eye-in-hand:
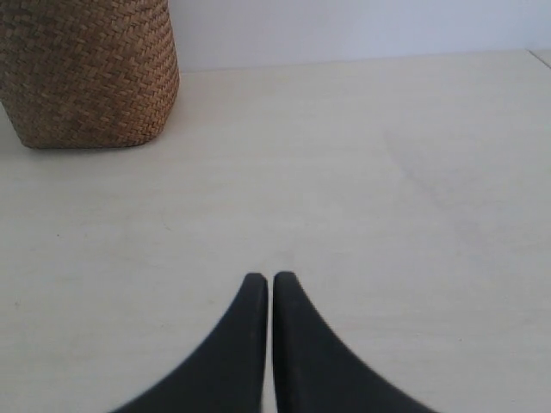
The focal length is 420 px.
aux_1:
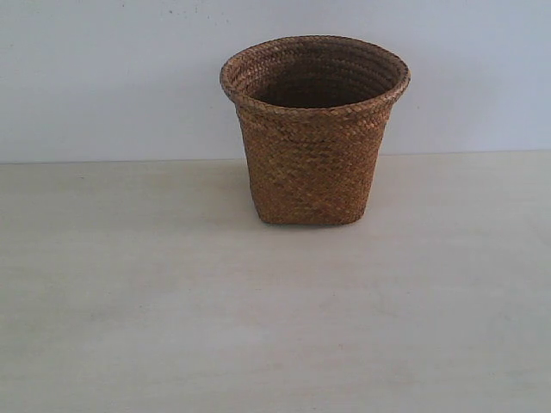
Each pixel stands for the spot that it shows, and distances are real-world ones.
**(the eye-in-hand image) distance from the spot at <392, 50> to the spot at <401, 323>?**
Best guess: 47.8cm.

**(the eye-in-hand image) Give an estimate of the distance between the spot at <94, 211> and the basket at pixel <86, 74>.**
approx 13.5cm

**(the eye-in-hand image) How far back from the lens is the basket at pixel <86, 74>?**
Around 41.7cm.

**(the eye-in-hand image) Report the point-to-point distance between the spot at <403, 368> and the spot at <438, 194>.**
approx 17.9cm

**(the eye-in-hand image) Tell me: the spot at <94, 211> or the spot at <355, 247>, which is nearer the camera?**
Should be the spot at <355, 247>.

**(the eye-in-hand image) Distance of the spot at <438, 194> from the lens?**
Its depth is about 38.8cm.

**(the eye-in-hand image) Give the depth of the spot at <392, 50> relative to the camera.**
Depth: 64.7cm.

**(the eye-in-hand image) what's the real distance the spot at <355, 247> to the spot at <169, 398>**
29.3cm

